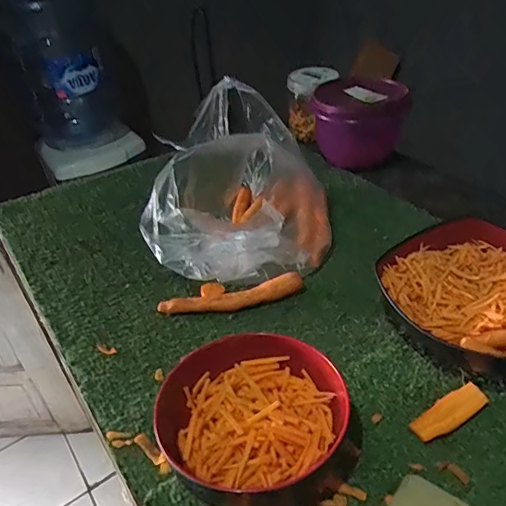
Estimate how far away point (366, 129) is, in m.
0.689
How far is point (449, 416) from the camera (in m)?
0.388
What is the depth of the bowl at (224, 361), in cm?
37.8
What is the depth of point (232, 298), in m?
0.509
